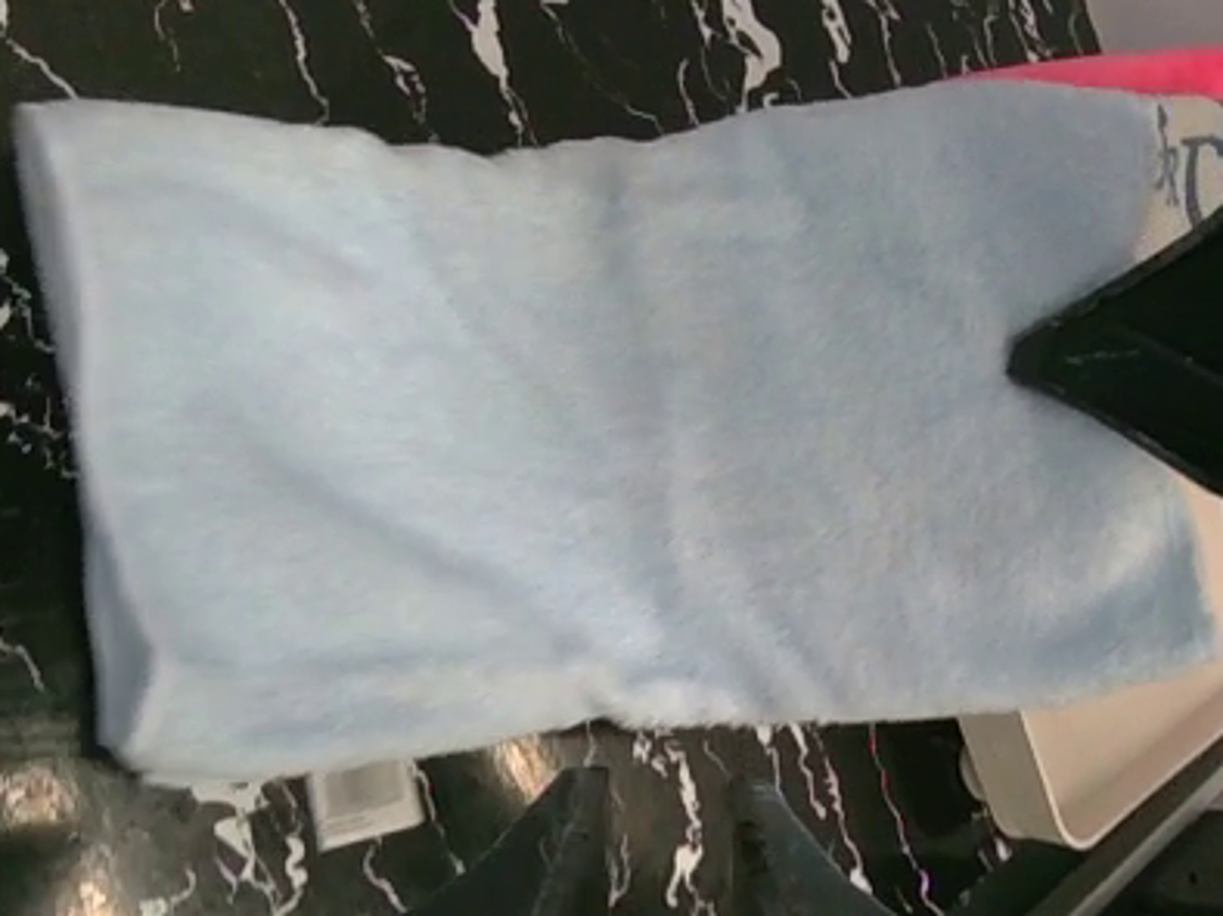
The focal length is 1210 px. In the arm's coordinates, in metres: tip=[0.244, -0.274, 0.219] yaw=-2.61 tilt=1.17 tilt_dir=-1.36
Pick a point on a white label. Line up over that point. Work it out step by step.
White label: pixel (370, 802)
Spot straight below the gripper: (188, 841)
Offset right in the picture ~ 0.049 m
Offset up in the picture ~ 0.013 m
Picture right, in the arm's axes = (cos(yaw), sin(yaw)) = (cos(-2.61), sin(-2.61)) = (-0.862, -0.507)
Picture up, in the arm's axes = (-sin(yaw), cos(yaw)) = (0.507, -0.862)
Move = offset right * picture right + offset up * picture up = 0.049 * (-0.862, -0.507) + 0.013 * (0.507, -0.862) = (-0.036, -0.036) m
New position = tip + move = (0.244, -0.274) + (-0.036, -0.036) = (0.208, -0.310) m
Length of the move = sqrt((-0.036)**2 + (-0.036)**2) = 0.051 m
Lined up before the move (within 0.02 m)? 0.051 >= 0.02, so no
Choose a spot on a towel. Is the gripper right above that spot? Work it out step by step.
Towel: pixel (647, 433)
Spot straight below the gripper: (188, 841)
Offset right in the picture ~ 0.105 m
Offset up in the picture ~ 0.121 m
Picture right, in the arm's axes = (cos(yaw), sin(yaw)) = (cos(-2.61), sin(-2.61)) = (-0.862, -0.507)
Picture up, in the arm's axes = (-sin(yaw), cos(yaw)) = (0.507, -0.862)
Move = offset right * picture right + offset up * picture up = 0.105 * (-0.862, -0.507) + 0.121 * (0.507, -0.862) = (-0.029, -0.158) m
New position = tip + move = (0.244, -0.274) + (-0.029, -0.158) = (0.215, -0.432) m
Length of the move = sqrt((-0.029)**2 + (-0.158)**2) = 0.161 m
Lined up (within 0.02 m)? 0.161 >= 0.02, so no
